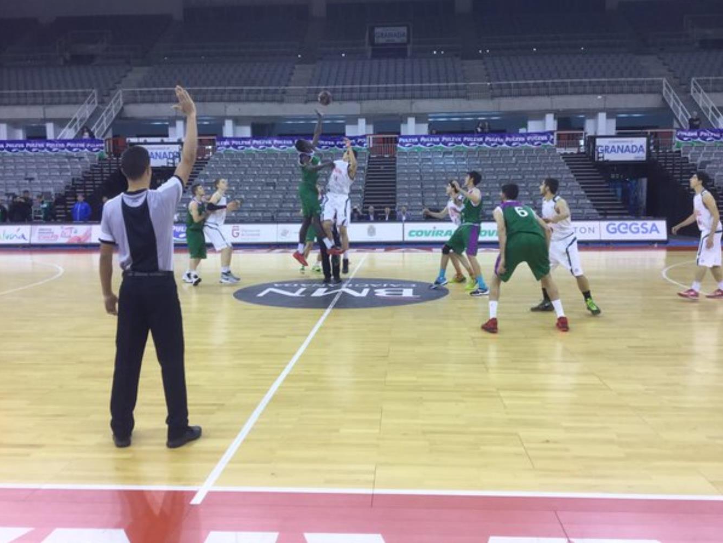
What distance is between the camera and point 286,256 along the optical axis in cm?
1749

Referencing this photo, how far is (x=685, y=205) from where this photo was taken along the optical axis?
23197 millimetres

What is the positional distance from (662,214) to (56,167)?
82.4 ft

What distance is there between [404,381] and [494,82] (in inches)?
1205

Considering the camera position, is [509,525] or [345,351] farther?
[345,351]

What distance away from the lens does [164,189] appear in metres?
3.92

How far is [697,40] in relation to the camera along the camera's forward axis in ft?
120

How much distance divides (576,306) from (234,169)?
64.0 feet

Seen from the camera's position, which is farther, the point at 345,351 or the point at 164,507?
the point at 345,351

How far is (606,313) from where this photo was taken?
862cm

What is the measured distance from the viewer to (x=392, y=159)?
2743cm

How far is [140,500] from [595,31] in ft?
135

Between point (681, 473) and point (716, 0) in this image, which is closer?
point (681, 473)

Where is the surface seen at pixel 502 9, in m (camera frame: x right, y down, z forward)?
(9.09, -16.89, 40.68)

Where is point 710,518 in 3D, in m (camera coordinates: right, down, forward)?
(1.70, 1.20, 3.06)

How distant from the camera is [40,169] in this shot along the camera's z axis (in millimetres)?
26957

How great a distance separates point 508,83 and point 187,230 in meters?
25.1

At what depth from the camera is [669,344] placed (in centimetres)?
679

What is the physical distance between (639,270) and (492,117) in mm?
21704

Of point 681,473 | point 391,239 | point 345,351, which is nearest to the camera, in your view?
point 681,473

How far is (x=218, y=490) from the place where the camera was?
11.1 feet

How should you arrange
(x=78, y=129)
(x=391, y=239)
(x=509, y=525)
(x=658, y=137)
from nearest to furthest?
(x=509, y=525), (x=391, y=239), (x=658, y=137), (x=78, y=129)

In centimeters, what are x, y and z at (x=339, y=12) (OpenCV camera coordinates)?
(-140, -1682, 4102)
